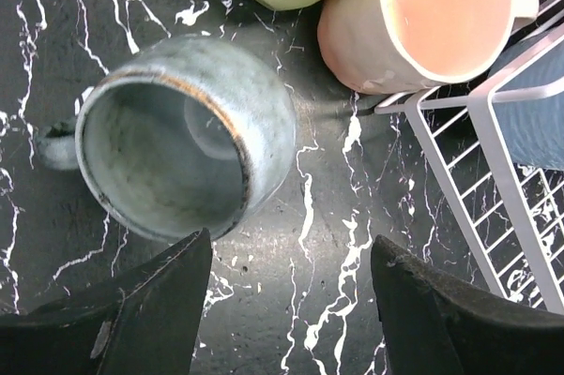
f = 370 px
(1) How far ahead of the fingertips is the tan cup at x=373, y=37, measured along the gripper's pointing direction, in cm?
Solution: around 10.3 cm
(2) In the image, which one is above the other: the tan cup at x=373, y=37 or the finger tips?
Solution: the tan cup at x=373, y=37
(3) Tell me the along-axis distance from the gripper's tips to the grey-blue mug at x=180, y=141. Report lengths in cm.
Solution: around 9.2 cm
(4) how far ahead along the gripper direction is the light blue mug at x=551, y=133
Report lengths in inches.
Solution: around 3.3 in
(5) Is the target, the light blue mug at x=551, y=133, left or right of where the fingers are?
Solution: right
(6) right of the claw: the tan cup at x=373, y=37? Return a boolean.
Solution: true
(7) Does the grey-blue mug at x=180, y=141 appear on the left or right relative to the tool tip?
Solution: left
